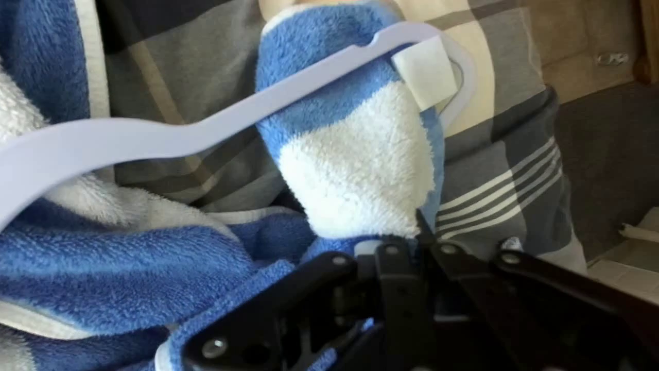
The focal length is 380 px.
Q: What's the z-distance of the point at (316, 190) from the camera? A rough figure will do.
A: Around 6 in.
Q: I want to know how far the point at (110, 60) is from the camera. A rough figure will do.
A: Around 8 in.
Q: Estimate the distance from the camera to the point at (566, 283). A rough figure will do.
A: Around 4 in.
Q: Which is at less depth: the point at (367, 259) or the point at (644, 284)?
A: The point at (367, 259).
